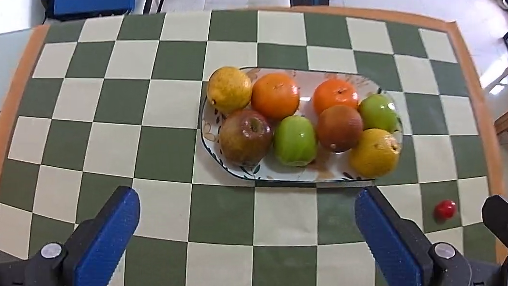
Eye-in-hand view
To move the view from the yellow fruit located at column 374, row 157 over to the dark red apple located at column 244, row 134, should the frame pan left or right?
left
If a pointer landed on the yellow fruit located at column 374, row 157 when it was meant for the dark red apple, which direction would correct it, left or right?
left
